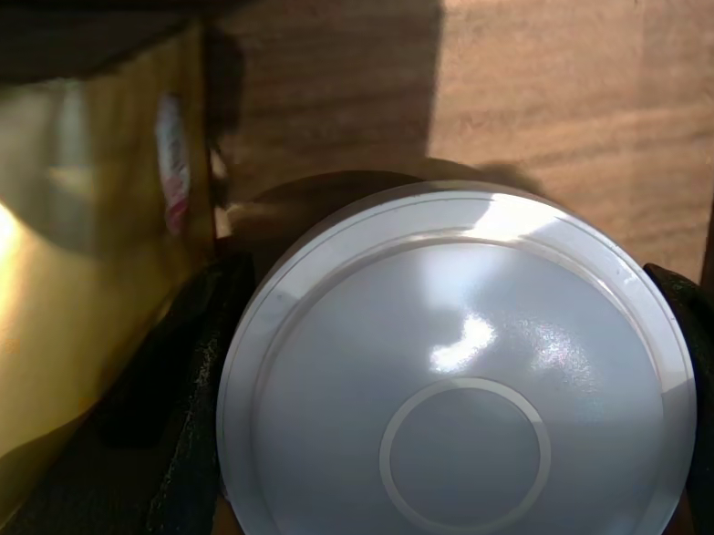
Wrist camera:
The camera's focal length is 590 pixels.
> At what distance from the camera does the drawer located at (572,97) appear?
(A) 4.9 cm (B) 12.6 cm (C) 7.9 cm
B
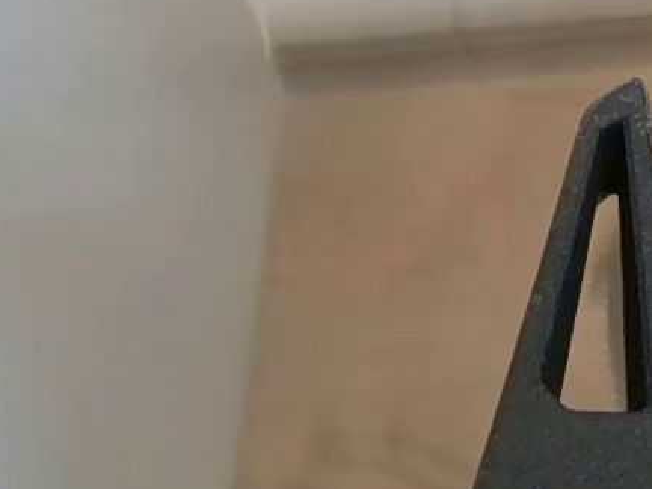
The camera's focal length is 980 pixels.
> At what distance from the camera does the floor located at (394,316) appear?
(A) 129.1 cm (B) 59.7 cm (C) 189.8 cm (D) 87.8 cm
D
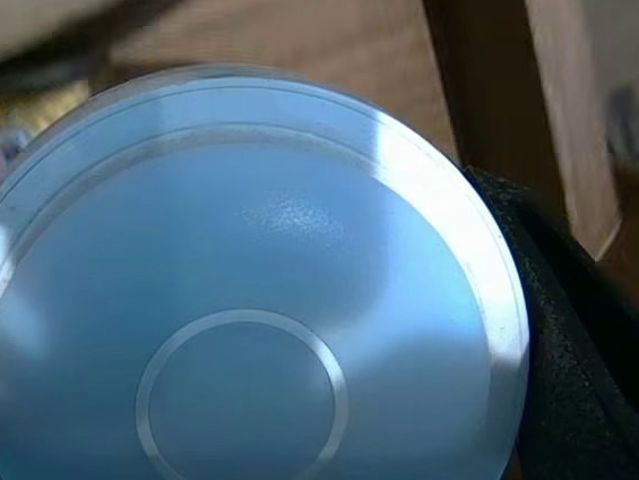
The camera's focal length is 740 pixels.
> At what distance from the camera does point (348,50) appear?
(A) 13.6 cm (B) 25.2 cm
B
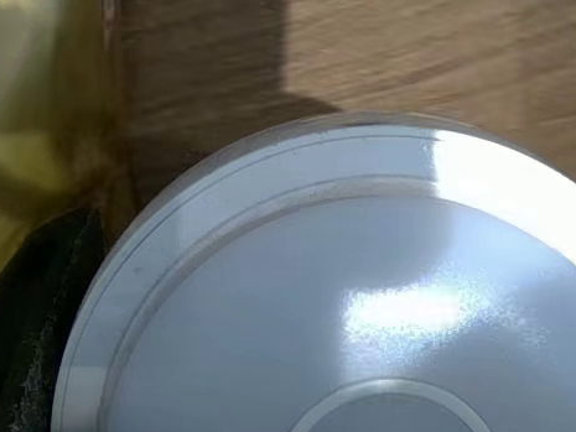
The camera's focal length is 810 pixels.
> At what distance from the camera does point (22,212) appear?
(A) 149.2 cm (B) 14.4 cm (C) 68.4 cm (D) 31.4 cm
B
